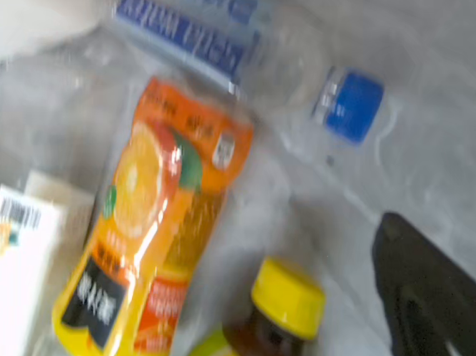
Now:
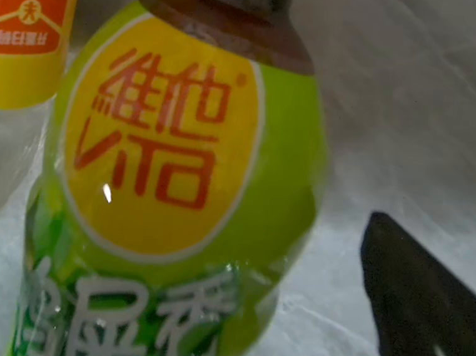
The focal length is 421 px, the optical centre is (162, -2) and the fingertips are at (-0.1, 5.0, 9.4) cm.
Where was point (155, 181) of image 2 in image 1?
out of view
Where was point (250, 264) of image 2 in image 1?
out of view
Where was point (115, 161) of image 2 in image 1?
out of view
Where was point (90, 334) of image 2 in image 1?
out of view
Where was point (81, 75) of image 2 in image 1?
out of view
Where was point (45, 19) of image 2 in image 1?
[168, 330]
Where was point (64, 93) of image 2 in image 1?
out of view
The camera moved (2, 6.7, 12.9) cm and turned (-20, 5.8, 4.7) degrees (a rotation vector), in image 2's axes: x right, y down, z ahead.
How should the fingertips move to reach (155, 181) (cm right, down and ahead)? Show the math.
Same point in image 1: out of view, so can't triangulate
Depth by eye: about 7.8 cm
Right of the camera: about -0.1 cm
Down from the camera: about 3.2 cm
From the fingertips = (right, down, depth) - fingertips = (-0.1, 3.2, 7.8) - (-0.1, 5.0, 9.4) = (0.0, -1.8, -1.6) cm
Between the fingers? no
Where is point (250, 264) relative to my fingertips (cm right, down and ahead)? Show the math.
Same point in image 1: out of view, so can't triangulate
Depth by eye: about 8.0 cm
Right of the camera: about 1.7 cm
Down from the camera: about 4.7 cm
From the fingertips = (right, down, depth) - fingertips = (1.7, 4.7, 8.0) - (-0.1, 5.0, 9.4) = (1.8, -0.3, -1.4) cm
Between the fingers? yes
